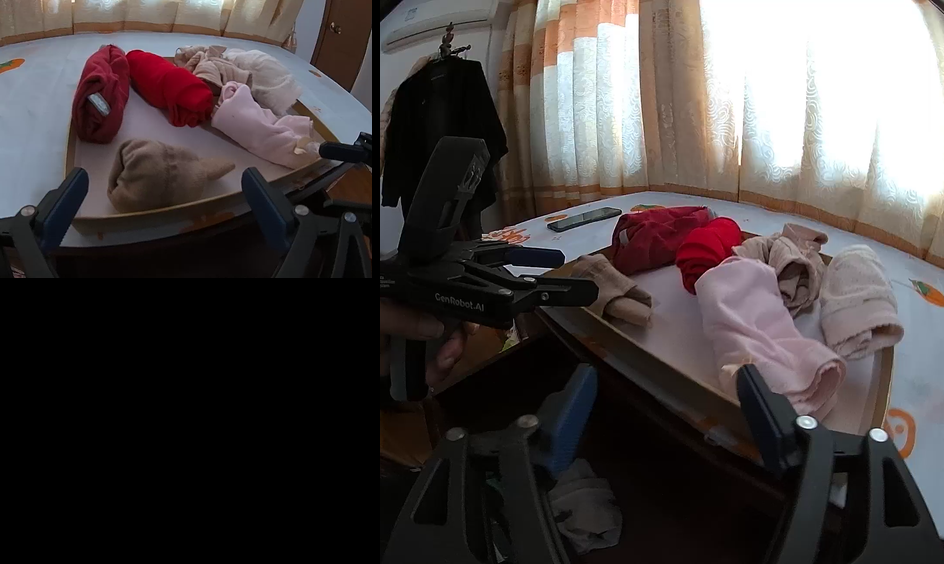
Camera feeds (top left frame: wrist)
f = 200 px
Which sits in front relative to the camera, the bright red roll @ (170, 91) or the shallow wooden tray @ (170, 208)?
The shallow wooden tray.
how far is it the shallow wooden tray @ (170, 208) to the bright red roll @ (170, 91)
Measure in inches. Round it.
Approximately 5 in.
